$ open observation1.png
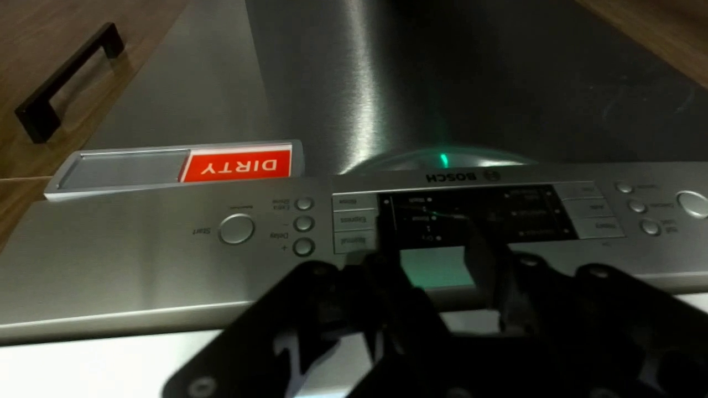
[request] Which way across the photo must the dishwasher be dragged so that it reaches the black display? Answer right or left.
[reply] right
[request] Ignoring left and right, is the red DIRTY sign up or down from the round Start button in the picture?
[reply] up
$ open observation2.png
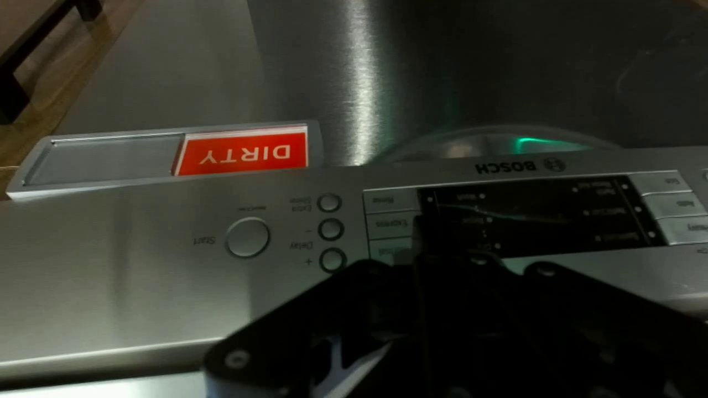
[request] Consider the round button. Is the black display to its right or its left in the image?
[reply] right
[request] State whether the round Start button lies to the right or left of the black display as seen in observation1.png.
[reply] left
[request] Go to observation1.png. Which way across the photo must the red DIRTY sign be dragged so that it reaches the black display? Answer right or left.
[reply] right
